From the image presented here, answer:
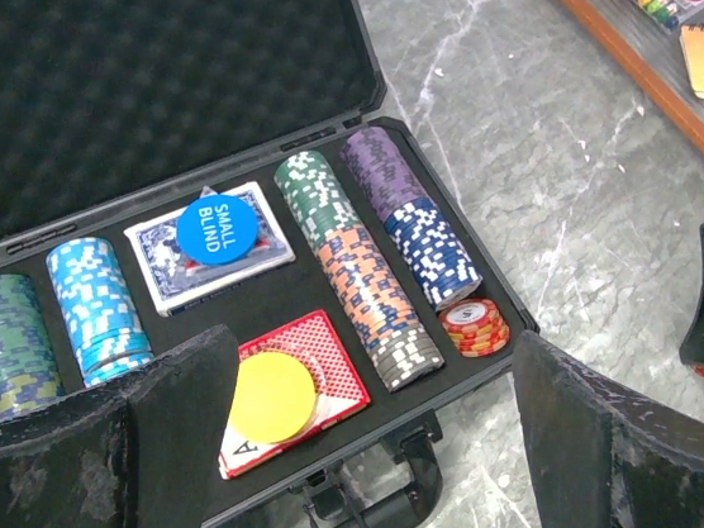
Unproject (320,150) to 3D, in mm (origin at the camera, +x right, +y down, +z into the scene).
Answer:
(-22, -83, 402)

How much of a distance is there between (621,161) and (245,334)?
1.173ft

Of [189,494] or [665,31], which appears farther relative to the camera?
[665,31]

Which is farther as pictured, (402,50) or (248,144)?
(402,50)

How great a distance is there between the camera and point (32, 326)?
0.335 meters

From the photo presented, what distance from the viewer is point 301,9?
16.11 inches

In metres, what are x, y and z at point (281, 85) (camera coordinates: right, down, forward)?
(-0.051, -0.132, 0.413)

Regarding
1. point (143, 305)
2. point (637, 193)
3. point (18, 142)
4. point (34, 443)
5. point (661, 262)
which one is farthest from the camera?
point (637, 193)

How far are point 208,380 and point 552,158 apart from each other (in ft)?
1.373

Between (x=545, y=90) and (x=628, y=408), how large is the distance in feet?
1.561

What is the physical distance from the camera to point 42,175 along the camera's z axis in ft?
1.240

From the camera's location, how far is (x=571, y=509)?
9.6 centimetres

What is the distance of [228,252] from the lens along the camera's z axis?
0.341 meters

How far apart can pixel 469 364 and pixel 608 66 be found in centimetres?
36.2

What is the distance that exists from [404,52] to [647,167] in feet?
0.811

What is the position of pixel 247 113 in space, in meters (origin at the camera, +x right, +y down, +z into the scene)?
(-0.075, -0.110, 0.409)

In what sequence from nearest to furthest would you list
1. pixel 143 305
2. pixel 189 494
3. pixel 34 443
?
pixel 34 443 < pixel 189 494 < pixel 143 305

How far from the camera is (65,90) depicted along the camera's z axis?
0.375 meters

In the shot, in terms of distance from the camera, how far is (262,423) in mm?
295

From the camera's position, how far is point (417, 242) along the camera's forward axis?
0.358 m

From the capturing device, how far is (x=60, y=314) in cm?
34.6

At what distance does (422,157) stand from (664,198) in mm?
226

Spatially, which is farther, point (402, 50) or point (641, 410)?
point (402, 50)
